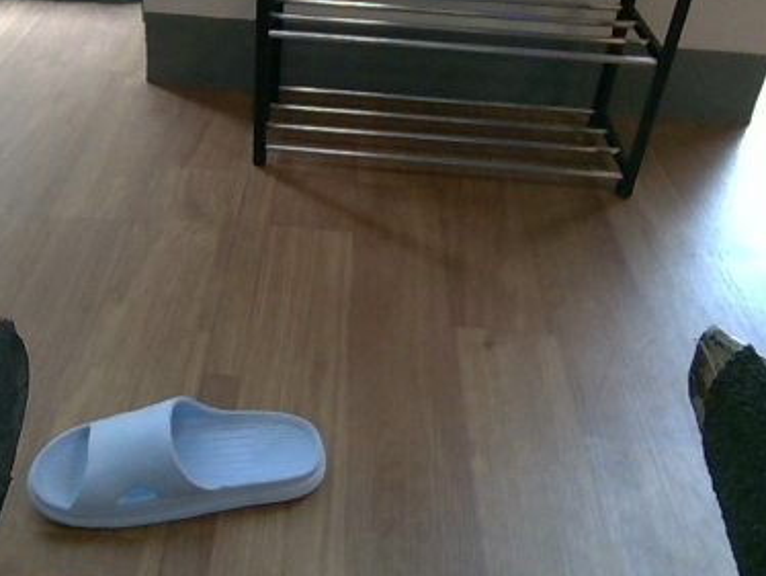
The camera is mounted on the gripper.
The physical length of the slipper at (x=181, y=458) comes to roughly twenty-four centimetres.
Relative to the camera, the slipper at (x=181, y=458) sits at a depth of sixty-six centimetres.
Width-wise, the slipper at (x=181, y=458) comes in at nine centimetres.
